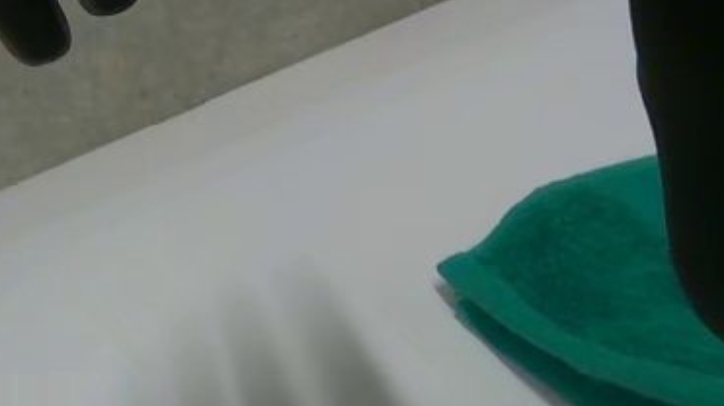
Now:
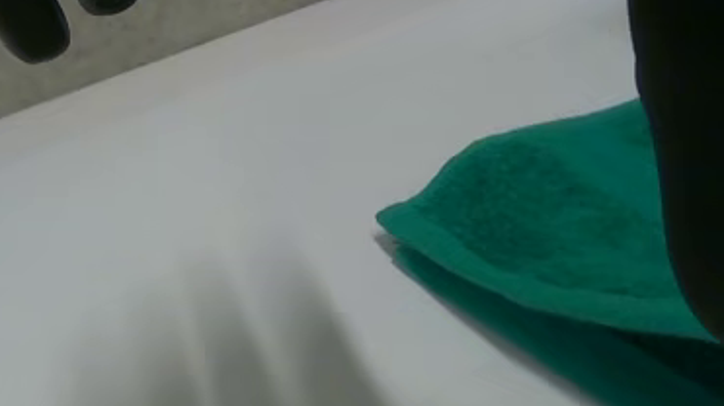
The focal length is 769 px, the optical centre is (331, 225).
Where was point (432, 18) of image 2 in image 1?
[497, 42]
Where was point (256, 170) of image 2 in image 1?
[333, 211]
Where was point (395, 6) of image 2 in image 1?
[456, 31]
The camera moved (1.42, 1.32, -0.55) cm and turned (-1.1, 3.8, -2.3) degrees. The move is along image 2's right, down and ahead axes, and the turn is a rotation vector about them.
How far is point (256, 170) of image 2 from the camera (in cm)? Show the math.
Match in image 1: (333, 211)
Lens distortion: small
Without the rotation = (333, 211) rotated by (1.1, -3.8, 2.3) degrees = (283, 195)
Parallax in x = 283 - 256 = 27 px
Pixels from centre = 283 - 331 = -48 px
Depth = (focal length * move right - pixels from centre * move ahead) / parallax = (769 * 1.42 - (-48) * (-0.55)) / 27 = (1091.98 - 26.4) / 27 = 1065.58 / 27 = 39.5 cm
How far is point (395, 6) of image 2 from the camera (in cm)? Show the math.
Match in image 1: (456, 31)
Lens distortion: small
Without the rotation = (456, 31) rotated by (1.1, -3.8, 2.3) degrees = (413, 21)
Parallax in x = 413 - 395 = 18 px
Pixels from centre = 413 - 331 = 82 px
Depth = (focal length * move right - pixels from centre * move ahead) / parallax = (769 * 1.42 - 82 * (-0.55)) / 18 = (1091.98 - (-45.1)) / 18 = 1137.08 / 18 = 63.2 cm
